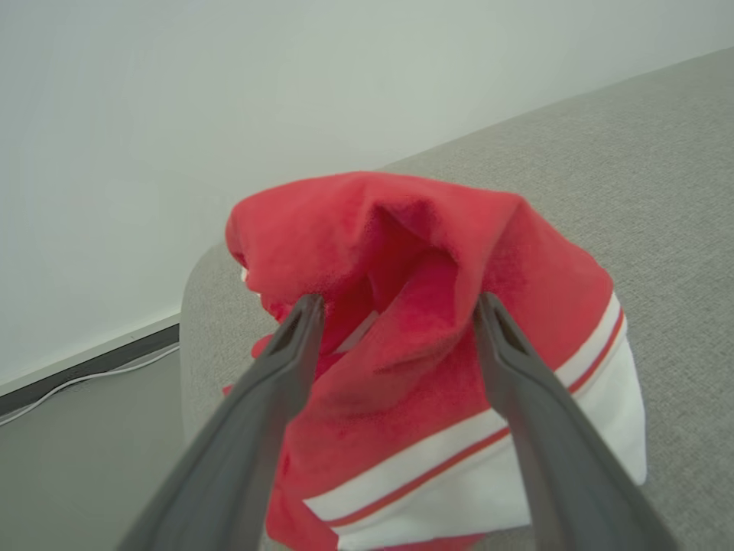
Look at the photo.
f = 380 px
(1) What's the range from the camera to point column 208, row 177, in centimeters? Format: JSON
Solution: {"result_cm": 60.9}
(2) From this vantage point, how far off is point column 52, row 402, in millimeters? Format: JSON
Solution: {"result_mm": 577}
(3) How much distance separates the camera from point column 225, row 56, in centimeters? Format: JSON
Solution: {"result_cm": 51.0}
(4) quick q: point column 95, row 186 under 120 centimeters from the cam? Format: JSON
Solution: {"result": true}
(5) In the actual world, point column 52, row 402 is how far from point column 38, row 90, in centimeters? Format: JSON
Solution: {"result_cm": 44.4}
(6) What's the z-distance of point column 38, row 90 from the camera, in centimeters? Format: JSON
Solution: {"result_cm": 45.7}
